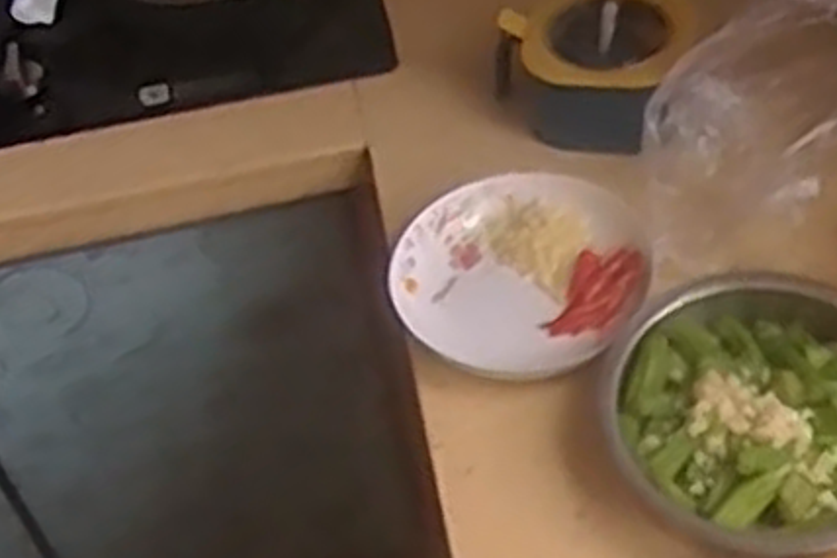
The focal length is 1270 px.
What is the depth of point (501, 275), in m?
0.827
